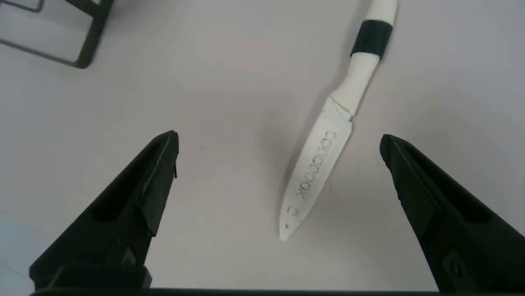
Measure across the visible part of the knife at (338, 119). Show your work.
Real span ≈ 2.9 cm
Endpoints: (321, 111), (352, 126)
Span in pixels = √((352 - 321)² + (126 - 111)²) = 34 px
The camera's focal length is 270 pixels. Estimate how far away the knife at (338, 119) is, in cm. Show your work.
Depth = focal length × real span / span in pixels = 270 × 2.9 / 34 = 23.0 cm
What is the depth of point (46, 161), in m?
0.261
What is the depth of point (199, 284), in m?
0.231
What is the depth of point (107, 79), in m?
0.261
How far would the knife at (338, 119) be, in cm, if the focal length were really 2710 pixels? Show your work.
Depth = focal length × real span / span in pixels = 2710 × 2.9 / 34 = 231.1 cm
